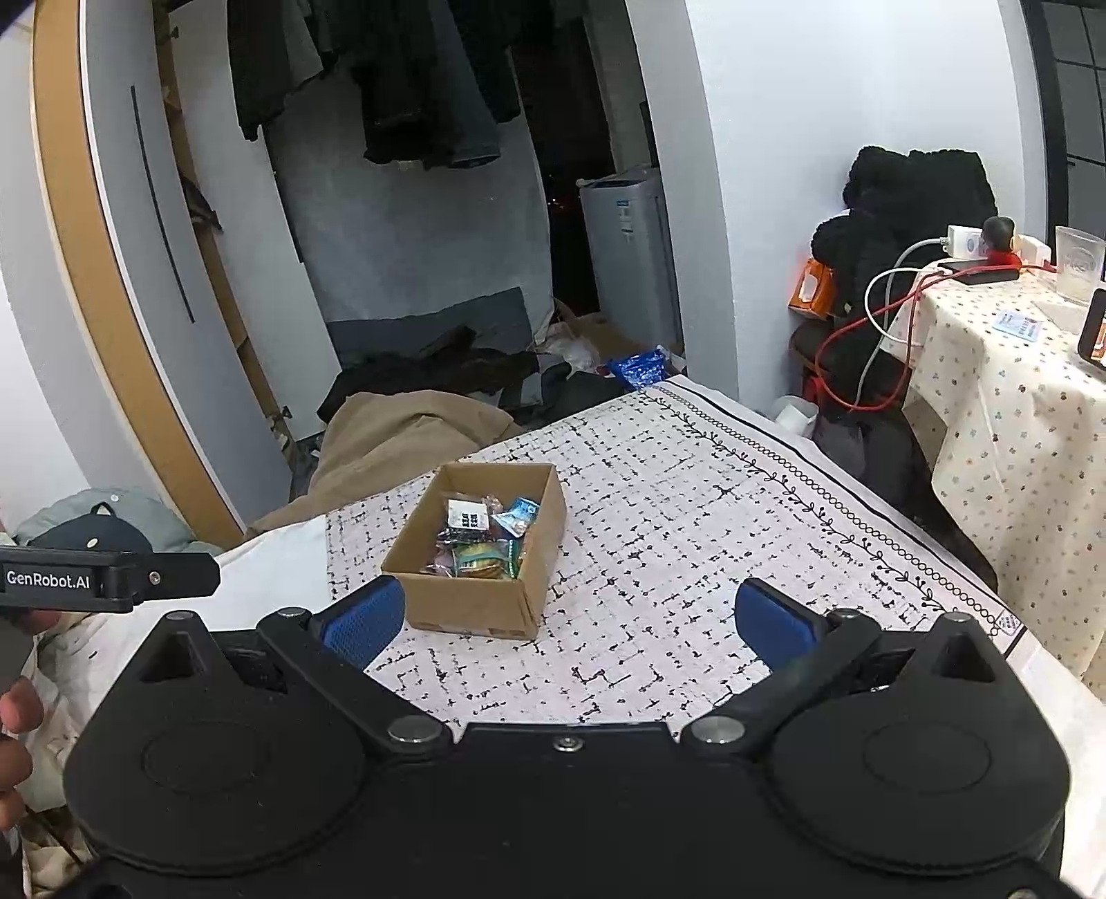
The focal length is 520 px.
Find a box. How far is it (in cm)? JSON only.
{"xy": [509, 610], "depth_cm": 48.4}
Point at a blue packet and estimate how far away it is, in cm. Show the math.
Location: (650, 363)
Endpoints: (616, 377), (665, 364)
Apparent span = sqrt((665 - 616)**2 + (377 - 364)**2) = 51 px
True span ~ 15.0 cm
Depth = focal length * true span / apparent span = 520 * 15.0 / 51 = 152.9 cm
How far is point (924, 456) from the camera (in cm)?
79.7
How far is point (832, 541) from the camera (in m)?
0.529
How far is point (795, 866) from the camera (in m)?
0.033
